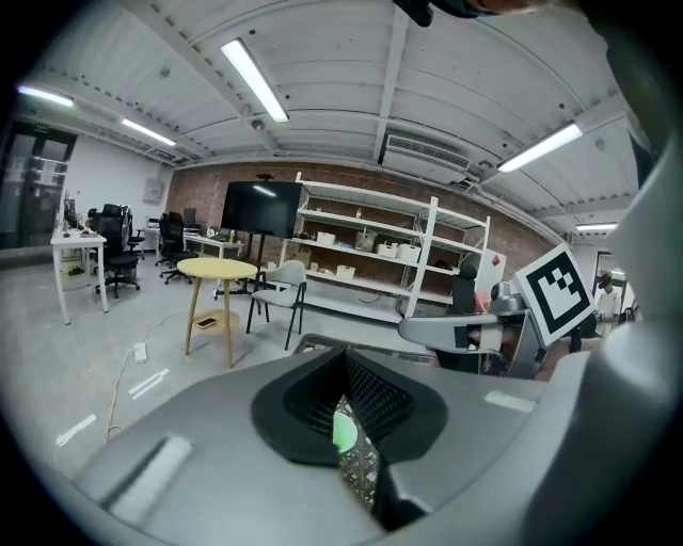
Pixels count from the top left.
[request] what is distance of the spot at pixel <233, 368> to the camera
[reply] 39.1 inches.
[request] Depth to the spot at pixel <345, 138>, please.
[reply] 90.9 inches.
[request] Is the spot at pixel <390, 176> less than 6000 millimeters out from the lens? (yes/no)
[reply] Yes.
